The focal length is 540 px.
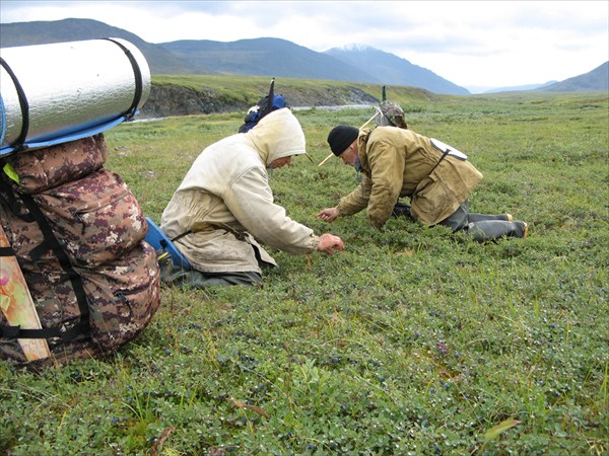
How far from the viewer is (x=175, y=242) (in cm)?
623

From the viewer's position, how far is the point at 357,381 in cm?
357

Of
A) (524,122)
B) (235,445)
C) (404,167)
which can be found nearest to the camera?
(235,445)

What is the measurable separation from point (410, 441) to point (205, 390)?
56.6 inches

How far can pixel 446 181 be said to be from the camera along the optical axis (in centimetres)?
793

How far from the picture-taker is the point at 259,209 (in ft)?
19.7

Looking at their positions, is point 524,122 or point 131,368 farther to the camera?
point 524,122

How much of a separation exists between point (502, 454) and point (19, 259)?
11.3 ft

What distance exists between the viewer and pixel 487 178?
39.3 ft

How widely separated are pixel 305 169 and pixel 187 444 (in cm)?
1089

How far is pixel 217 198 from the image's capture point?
6.19 metres

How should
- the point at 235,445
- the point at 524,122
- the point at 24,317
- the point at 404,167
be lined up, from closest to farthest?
the point at 235,445
the point at 24,317
the point at 404,167
the point at 524,122

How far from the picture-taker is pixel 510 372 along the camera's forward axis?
365 cm

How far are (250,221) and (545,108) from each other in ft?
159

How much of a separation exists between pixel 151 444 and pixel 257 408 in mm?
661

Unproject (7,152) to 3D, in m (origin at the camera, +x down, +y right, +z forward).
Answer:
(-0.49, -1.91, 3.49)

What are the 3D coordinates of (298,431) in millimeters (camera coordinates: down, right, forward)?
(1156, -32, 3074)

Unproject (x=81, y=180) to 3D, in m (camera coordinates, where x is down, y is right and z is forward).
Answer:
(-0.35, -1.63, 3.97)

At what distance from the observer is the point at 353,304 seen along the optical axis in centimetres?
536

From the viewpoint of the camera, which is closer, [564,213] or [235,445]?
[235,445]

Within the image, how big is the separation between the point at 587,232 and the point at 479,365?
5162 mm

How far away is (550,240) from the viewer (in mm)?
7488

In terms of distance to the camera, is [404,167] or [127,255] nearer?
[127,255]
